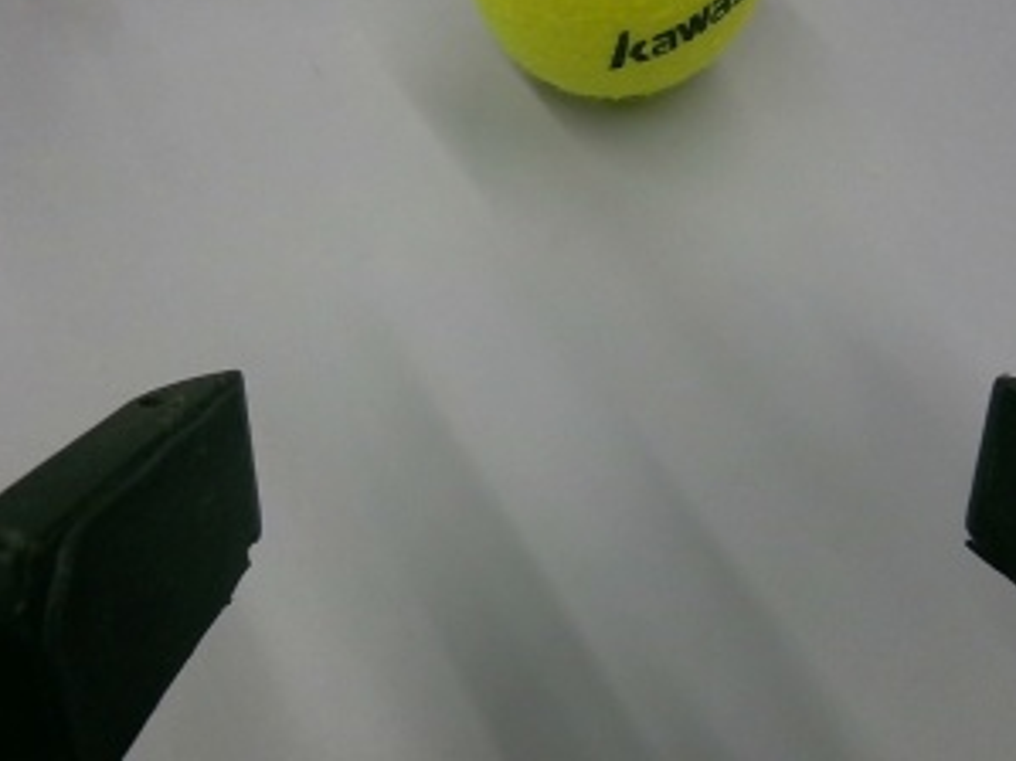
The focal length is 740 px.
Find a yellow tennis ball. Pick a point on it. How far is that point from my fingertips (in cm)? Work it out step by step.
Where the fingertips would meet: at (606, 409), depth ≈ 11.2 cm
Yellow tennis ball: at (613, 18), depth ≈ 13.9 cm
Ahead = object depth - fingertip depth = 13.9 - 11.2 = 2.7 cm
Right of the fingertips ≈ 0.3 cm
Down from the fingertips ≈ -7.2 cm
Straight-line distance = √(ahead² + right² + down²) = √(2.7² + 0.3² + (-7.2)²) = 7.7 cm
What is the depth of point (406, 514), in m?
0.143
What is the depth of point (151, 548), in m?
0.066
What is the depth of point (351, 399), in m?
0.153
